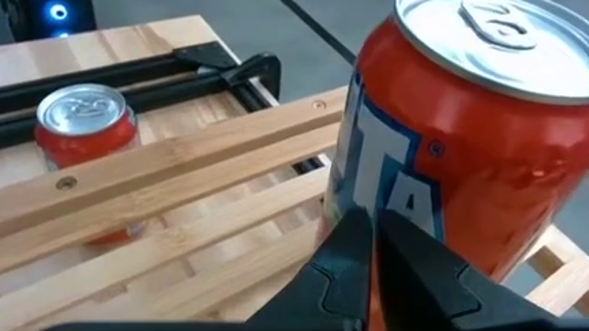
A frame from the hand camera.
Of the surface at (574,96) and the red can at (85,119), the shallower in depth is the surface at (574,96).
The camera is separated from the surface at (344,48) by 2.27 m.
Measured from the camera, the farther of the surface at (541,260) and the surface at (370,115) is the surface at (541,260).
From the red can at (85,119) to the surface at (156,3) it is 2.35 m.
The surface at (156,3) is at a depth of 2.43 m.
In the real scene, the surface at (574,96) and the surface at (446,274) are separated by 0.05 m, point to point.
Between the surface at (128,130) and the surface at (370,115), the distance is 0.26 m.
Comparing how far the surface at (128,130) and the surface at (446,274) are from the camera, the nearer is the surface at (446,274).
